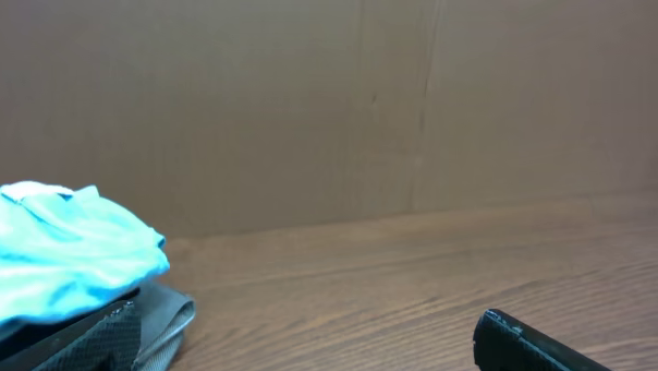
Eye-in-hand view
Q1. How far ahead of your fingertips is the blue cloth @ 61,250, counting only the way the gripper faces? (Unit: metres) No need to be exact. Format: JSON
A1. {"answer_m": 0.15}

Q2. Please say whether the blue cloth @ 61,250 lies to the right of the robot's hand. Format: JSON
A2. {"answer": false}

